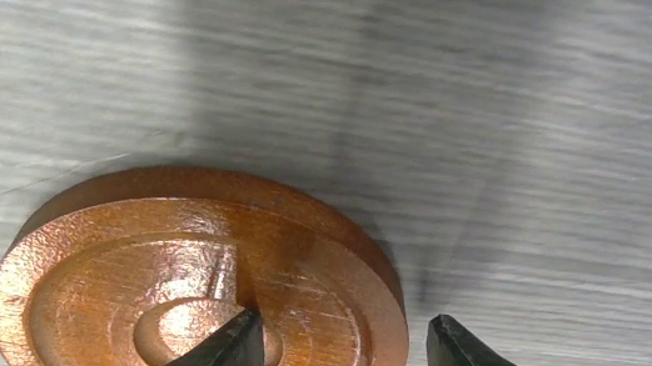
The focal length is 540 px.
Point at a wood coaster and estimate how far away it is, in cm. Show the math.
Location: (168, 246)
Edge pixels: (3, 260), (407, 343)
Size in the image = √((407 − 3)² + (343 − 260)²) = 412 px
True size ≈ 10.3 cm
Depth = focal length × true size / size in the image = 540 × 10.3 / 412 = 13.5 cm
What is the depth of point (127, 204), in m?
0.116
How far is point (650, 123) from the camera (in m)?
0.114
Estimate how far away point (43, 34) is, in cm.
9.7
